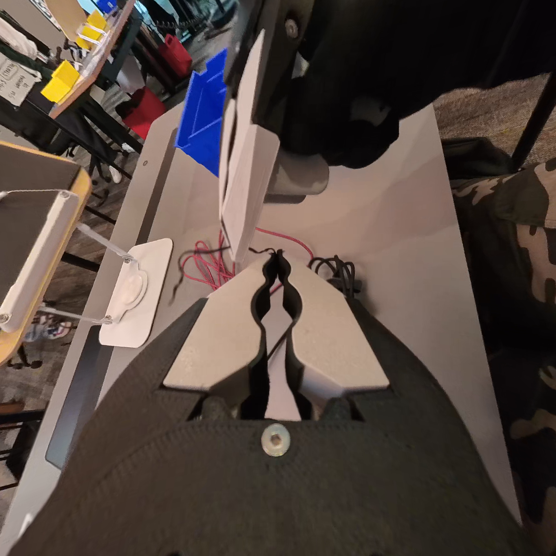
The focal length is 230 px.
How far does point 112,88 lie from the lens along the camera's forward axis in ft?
14.019

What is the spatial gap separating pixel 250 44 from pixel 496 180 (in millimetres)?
366

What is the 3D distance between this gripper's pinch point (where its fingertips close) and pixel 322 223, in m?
0.197

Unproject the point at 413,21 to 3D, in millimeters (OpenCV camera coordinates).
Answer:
(62, -118, 107)

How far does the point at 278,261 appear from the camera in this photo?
0.127m

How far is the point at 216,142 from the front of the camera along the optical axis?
397 mm

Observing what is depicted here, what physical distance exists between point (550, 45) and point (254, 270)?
204 millimetres

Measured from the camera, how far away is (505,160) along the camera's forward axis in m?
0.461

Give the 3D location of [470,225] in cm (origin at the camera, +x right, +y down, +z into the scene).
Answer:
(25.2, -6.9, 30.6)

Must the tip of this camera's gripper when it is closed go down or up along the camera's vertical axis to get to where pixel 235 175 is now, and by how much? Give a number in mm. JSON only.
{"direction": "up", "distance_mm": 34}

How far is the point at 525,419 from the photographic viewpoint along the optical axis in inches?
8.16

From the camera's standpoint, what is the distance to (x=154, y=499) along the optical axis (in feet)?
0.136

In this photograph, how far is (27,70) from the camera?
1259 mm

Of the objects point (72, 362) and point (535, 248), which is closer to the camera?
point (535, 248)

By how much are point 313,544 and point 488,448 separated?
23.5 centimetres

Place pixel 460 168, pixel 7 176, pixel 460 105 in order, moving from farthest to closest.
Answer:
pixel 460 105 → pixel 460 168 → pixel 7 176

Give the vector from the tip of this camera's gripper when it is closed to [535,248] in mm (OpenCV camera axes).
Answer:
(276, -16, 99)

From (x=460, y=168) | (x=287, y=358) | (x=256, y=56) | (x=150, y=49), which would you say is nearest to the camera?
(x=287, y=358)

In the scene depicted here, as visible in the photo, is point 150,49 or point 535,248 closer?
point 535,248

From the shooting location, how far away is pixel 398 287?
253 millimetres

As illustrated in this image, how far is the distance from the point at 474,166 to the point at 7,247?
2.697ft

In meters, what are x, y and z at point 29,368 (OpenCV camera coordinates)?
(-2.278, 0.831, 2.135)

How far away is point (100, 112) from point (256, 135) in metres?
2.832

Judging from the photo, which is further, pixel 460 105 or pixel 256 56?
pixel 460 105

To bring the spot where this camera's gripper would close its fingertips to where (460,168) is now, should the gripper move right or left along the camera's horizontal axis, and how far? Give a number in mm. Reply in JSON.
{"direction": "right", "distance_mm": 388}

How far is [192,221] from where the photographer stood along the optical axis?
1.588 ft

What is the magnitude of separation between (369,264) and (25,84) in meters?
2.017
